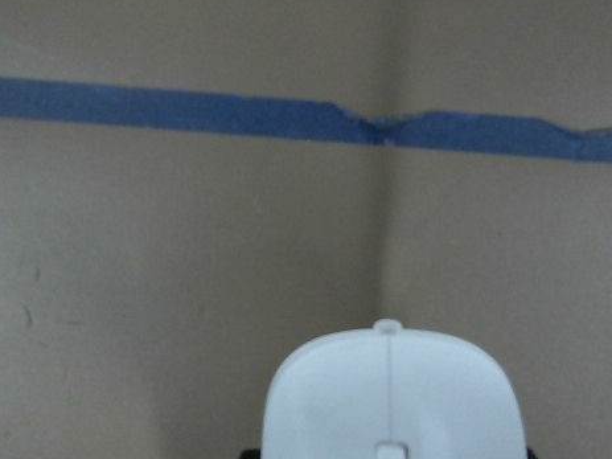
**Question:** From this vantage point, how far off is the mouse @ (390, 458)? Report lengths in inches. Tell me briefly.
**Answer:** It's about 4.8 inches away.

